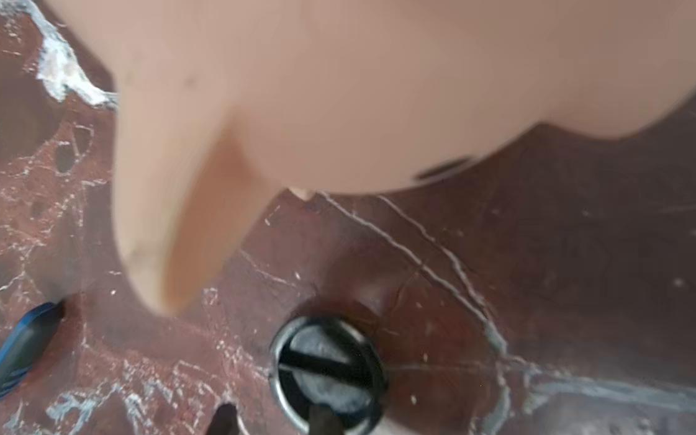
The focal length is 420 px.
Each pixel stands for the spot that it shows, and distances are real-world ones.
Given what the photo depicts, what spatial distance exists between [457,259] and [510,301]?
0.015 metres

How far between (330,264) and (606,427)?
2.92 inches

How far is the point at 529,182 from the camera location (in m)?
0.113

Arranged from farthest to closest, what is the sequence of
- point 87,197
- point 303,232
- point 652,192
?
point 87,197
point 303,232
point 652,192

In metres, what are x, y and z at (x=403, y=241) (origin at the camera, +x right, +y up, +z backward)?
(0.014, -0.006, -0.122)

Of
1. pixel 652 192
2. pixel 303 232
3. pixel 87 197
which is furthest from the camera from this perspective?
pixel 87 197

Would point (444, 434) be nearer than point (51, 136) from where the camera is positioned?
Yes

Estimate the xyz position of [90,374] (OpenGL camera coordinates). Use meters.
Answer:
(-0.105, -0.060, -0.158)

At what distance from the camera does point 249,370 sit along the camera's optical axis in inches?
5.47

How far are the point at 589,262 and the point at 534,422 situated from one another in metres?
0.040

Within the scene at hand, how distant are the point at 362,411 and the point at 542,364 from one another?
1.88 inches

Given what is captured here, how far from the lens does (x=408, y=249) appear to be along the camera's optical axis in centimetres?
12.2

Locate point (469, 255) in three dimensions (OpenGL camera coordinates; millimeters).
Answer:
(30, -9, -119)

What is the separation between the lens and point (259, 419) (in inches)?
5.51

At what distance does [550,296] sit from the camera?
11.5cm

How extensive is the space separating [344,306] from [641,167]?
0.078 meters

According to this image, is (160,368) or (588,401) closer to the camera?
(588,401)

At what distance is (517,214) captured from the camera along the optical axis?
0.115 meters

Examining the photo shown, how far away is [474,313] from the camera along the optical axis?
12.0cm

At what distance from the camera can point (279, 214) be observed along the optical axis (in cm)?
13.0

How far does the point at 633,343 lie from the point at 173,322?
5.18 inches

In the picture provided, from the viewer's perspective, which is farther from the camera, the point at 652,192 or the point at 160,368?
the point at 160,368

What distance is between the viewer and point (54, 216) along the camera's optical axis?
155 mm
